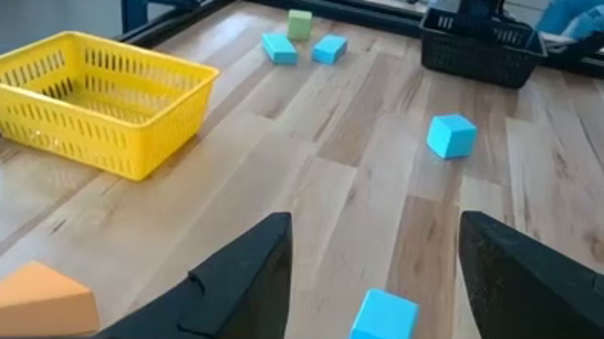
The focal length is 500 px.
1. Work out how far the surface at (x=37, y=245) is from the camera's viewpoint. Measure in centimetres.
roughly 31.9 cm
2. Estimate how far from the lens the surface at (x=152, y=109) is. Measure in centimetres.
roughly 45.6 cm
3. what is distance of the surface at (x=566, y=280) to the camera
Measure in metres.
roughly 0.071 m
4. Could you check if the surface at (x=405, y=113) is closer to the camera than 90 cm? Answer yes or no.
yes
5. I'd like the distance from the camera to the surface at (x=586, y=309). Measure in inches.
roughly 2.5 in
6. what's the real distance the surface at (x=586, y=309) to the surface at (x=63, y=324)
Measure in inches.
roughly 10.4 in
